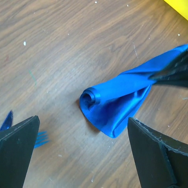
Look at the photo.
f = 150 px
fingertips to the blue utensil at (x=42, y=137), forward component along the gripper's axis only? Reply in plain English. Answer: Along the gripper's pointing direction, the blue utensil at (x=42, y=137) lies ahead of the fingertips by 42 millimetres.
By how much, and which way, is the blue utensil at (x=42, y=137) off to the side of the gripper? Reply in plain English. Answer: The left-right offset of the blue utensil at (x=42, y=137) with respect to the end effector is 77 millimetres left.
